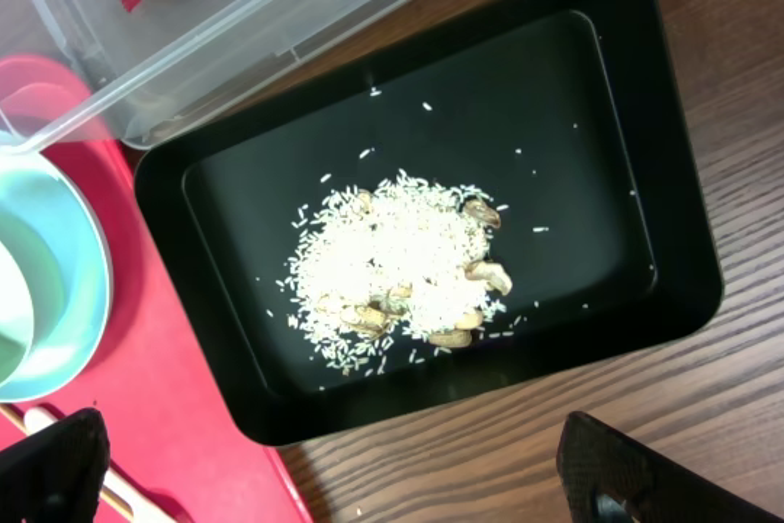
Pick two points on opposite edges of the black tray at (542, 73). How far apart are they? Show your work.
True span: about 27.2 cm
Opposite edges: (175, 286), (687, 142)
Apparent span = sqrt((687 - 175)^2 + (286 - 142)^2) = 532 px
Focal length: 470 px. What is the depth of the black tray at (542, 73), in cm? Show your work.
Distance from the camera = focal length * true span / apparent span = 470 * 27.2 / 532 = 24.0 cm
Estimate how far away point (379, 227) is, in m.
0.278
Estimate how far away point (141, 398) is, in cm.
32.9
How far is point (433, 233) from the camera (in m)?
0.273
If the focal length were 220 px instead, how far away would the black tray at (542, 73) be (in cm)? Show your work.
Distance from the camera = focal length * true span / apparent span = 220 * 27.2 / 532 = 11.2 cm
